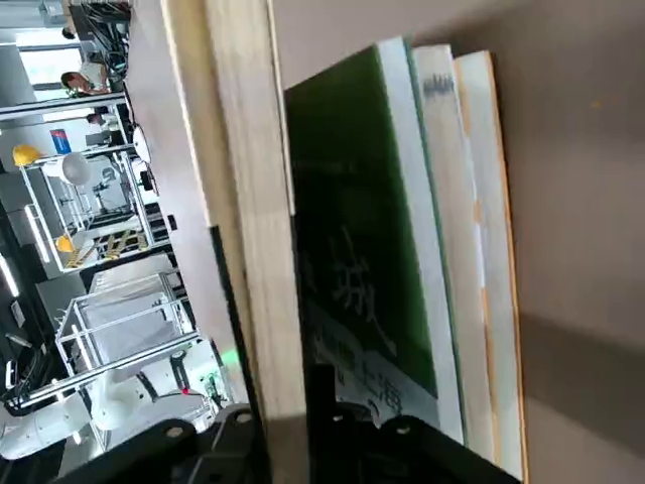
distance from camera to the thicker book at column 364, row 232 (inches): 6
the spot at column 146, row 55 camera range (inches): 33
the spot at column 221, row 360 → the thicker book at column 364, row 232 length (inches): 50
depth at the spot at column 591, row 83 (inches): 4
